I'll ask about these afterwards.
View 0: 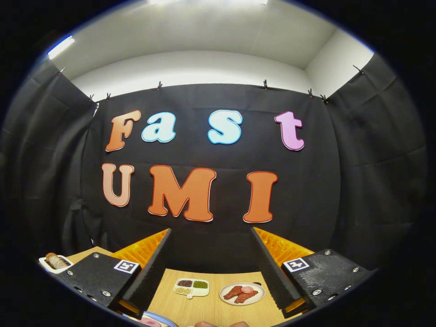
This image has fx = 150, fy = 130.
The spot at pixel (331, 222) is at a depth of 67.1 cm.
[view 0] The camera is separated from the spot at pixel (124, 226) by 75.1 cm.
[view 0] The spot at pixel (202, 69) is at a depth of 137.4 cm.
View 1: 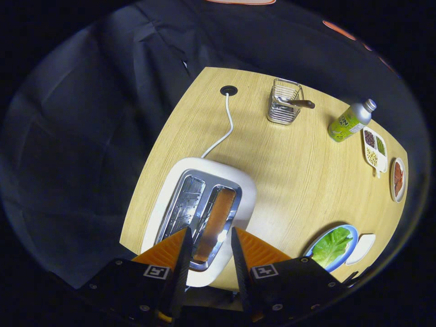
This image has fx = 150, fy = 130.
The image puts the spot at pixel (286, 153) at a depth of 36.1 cm.
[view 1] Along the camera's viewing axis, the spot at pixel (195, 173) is 20.6 cm out.
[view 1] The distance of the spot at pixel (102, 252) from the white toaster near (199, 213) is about 69.7 cm.
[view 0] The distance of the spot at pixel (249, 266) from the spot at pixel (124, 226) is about 83.1 cm.
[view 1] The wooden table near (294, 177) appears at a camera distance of 34.0 cm.
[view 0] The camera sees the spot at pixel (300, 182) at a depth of 74.7 cm.
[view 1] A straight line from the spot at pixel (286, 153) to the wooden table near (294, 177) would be 7.4 cm long.
